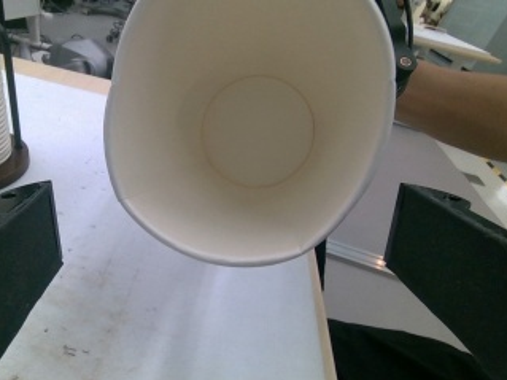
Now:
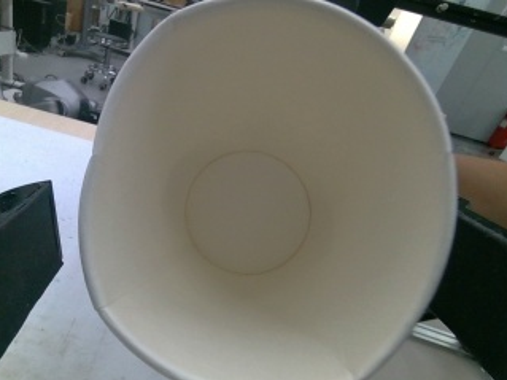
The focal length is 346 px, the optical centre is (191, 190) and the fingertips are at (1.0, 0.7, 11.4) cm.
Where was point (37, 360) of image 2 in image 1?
[80, 292]
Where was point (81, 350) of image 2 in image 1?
[117, 285]
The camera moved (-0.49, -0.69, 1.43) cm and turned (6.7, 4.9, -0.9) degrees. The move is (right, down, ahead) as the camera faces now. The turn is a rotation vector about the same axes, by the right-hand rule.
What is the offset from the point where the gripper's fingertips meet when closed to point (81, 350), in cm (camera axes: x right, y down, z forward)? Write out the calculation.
Match in image 1: (117, 285)
Lens distortion: small
Corrected for the turn = (117, 285) rotated by (-6.7, -4.9, 0.9) degrees = (80, 331)
Parallax in y = 331 - 350 = -19 px
Pixels from centre = 331 - 190 = 141 px
Depth = (focal length * move down - pixels from centre * move ahead) / parallax = (346 * (-0.69) - 141 * 1.43) / (-19) = (-238.74 - 201.63) / (-19) = -440.37 / (-19) = 23.2 cm
Right of the camera = (x - centre x) * depth / focal length = (81 - 191) * 23.2 / 346 = -7.4 cm
Down from the camera = (y - centre y) * depth / focal length = (350 - 190) * 23.2 / 346 = 10.7 cm
From the fingertips = (right, down, depth) - fingertips = (-7.4, 10.7, 23.2) - (1.0, 0.7, 11.4) = (-8.4, 10.0, 11.8) cm
Between the fingers? no
